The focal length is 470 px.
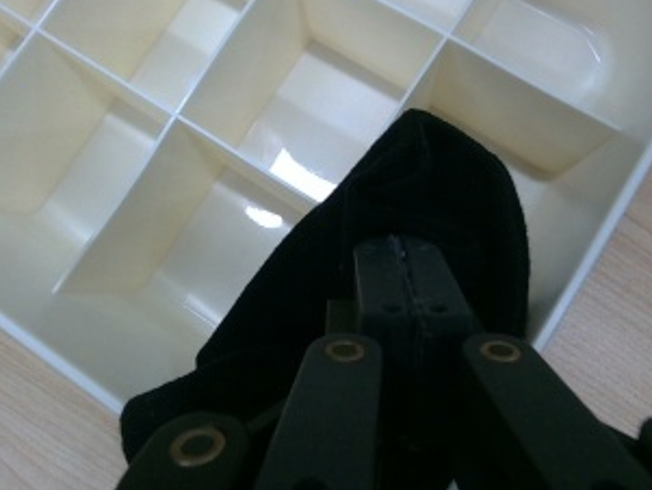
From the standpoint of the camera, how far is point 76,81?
0.177 metres

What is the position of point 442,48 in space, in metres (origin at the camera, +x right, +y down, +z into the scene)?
(0.035, -0.058, 0.138)

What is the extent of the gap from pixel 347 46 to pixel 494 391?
151 millimetres

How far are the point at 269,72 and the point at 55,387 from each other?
0.487 ft

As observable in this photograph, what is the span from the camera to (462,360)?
0.071m

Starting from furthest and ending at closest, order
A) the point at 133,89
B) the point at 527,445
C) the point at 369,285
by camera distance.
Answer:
1. the point at 133,89
2. the point at 369,285
3. the point at 527,445

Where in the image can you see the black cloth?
(436, 189)

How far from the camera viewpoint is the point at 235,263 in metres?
0.185

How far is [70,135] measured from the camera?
0.623 feet

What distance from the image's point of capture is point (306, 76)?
0.623 ft

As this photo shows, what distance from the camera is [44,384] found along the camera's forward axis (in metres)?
0.192

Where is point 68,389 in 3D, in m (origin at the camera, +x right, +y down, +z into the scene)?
(-0.101, 0.057, 0.190)

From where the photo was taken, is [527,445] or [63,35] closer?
[527,445]

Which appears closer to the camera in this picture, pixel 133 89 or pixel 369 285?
pixel 369 285

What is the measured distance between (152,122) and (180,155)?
5.0 cm

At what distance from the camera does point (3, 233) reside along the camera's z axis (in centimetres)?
17.1

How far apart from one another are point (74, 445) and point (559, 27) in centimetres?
25.1

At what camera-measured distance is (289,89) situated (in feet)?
0.625
